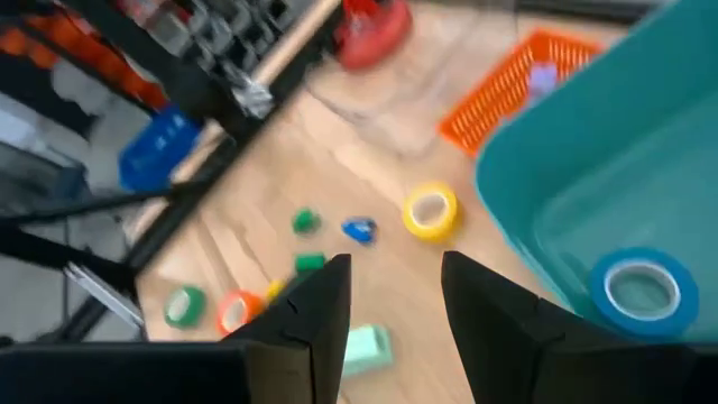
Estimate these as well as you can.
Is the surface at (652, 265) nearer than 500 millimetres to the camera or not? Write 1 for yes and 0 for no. 1
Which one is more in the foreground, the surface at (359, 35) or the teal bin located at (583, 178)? the teal bin located at (583, 178)
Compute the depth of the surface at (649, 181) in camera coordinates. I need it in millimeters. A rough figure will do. 310 millimetres
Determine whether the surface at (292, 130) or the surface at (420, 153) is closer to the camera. the surface at (420, 153)
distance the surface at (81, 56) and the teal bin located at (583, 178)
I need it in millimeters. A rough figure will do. 2674 millimetres
